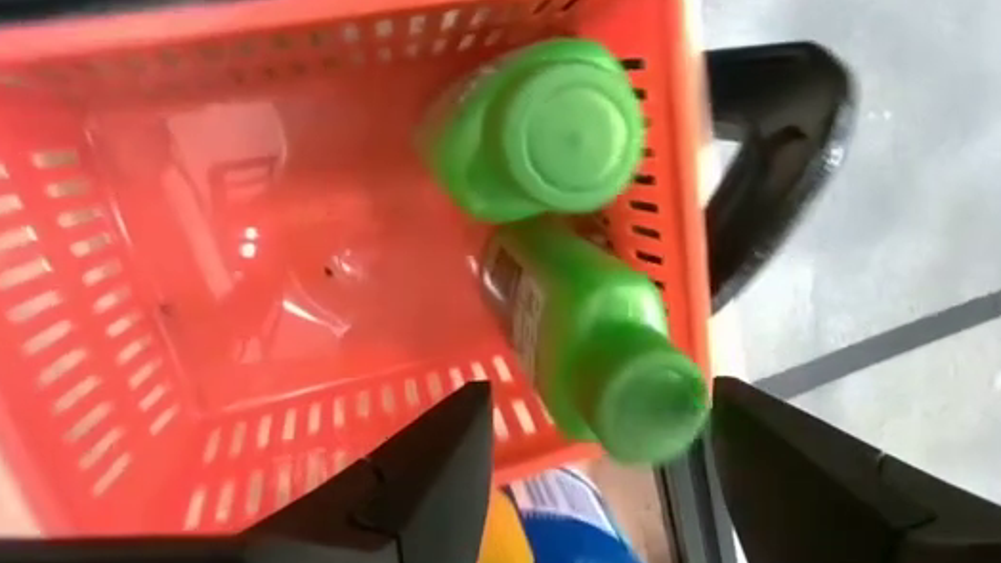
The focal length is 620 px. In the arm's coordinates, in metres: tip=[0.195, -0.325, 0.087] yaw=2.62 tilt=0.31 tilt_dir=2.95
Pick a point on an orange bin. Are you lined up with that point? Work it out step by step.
Orange bin: at (140, 254)
Going straight down, the gripper lands at: (611, 398)
Offset right in the picture ~ -0.098 m
Offset up in the picture ~ 0.014 m
Picture right, in the arm's axes = (cos(yaw), sin(yaw)) = (cos(2.62), sin(2.62)) = (-0.867, 0.498)
Picture up, in the arm's axes = (-sin(yaw), cos(yaw)) = (-0.498, -0.867)
Move = offset right * picture right + offset up * picture up = -0.098 * (-0.867, 0.498) + 0.014 * (-0.498, -0.867) = (0.078, -0.061) m
New position = tip + move = (0.195, -0.325) + (0.078, -0.061) = (0.273, -0.386) m
Distance to move = sqrt(0.078**2 + (-0.061)**2) = 0.099 m
Lined up (within 0.02 m)? 0.099 >= 0.02, so no
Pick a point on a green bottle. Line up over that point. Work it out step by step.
Green bottle: at (587, 340)
Going straight down, the gripper lands at: (611, 398)
Offset right in the picture ~ -0.001 m
Offset up in the picture ~ 0.008 m
Picture right, in the arm's axes = (cos(yaw), sin(yaw)) = (cos(2.62), sin(2.62)) = (-0.867, 0.498)
Picture up, in the arm's axes = (-sin(yaw), cos(yaw)) = (-0.498, -0.867)
Move = offset right * picture right + offset up * picture up = -0.001 * (-0.867, 0.498) + 0.008 * (-0.498, -0.867) = (-0.003, -0.007) m
New position = tip + move = (0.195, -0.325) + (-0.003, -0.007) = (0.192, -0.332) m
Distance to move = sqrt((-0.003)**2 + (-0.007)**2) = 0.008 m
Lined up already (within 0.02 m)? 0.008 < 0.02, so yes
